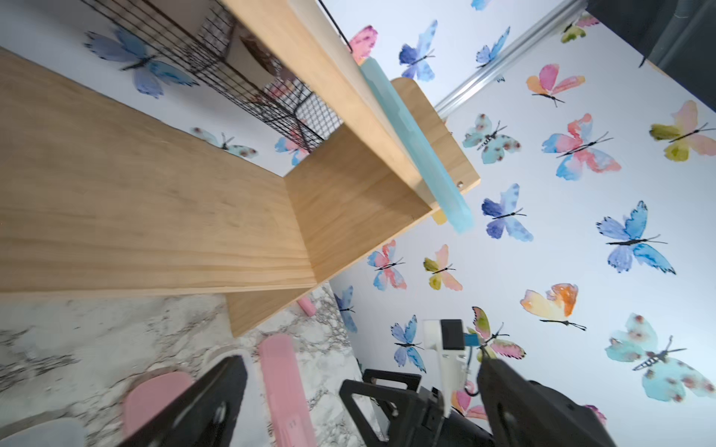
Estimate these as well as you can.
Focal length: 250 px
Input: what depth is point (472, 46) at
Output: 25.0 inches.
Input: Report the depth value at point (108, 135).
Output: 9.3 inches.
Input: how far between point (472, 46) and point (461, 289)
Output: 23.3 inches.
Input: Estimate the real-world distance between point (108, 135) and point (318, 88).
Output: 9.8 inches.
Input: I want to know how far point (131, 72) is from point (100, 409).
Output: 18.2 inches.
